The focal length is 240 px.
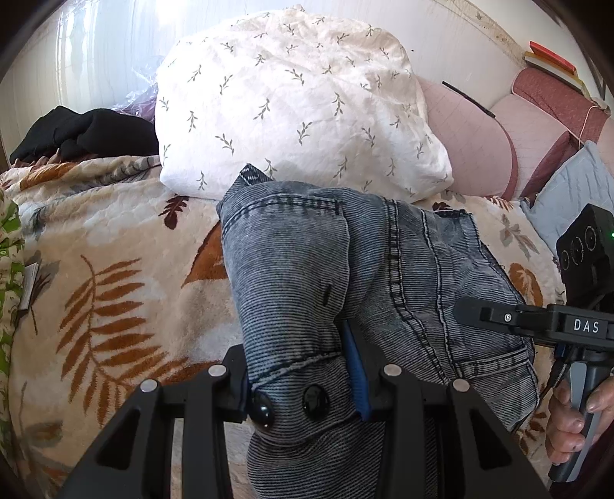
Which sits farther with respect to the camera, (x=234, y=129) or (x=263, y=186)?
(x=234, y=129)

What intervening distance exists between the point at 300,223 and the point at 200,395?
0.086 meters

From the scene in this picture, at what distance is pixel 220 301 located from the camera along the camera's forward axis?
0.572 feet

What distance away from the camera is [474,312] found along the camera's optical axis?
119 millimetres

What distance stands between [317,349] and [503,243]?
41.4 cm

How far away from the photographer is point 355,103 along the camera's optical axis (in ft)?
0.661

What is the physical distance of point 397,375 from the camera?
0.232ft

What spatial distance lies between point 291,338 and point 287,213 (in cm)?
6.1

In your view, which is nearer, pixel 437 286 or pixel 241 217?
pixel 241 217

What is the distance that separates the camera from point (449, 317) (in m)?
0.128

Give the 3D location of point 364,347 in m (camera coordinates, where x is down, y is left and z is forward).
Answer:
(0.033, -0.025, 0.088)

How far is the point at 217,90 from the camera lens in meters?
0.187

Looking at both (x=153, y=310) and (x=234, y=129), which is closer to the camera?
(x=153, y=310)

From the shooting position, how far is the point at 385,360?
0.083m

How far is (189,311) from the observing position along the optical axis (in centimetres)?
16.3

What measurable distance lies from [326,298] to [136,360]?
0.469 feet

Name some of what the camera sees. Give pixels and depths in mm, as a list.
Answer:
- pants (383,285): 128 mm
- cream leaf-print blanket (115,268): 171 mm

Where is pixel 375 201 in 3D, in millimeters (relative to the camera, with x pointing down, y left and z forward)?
(-41, -47, 146)
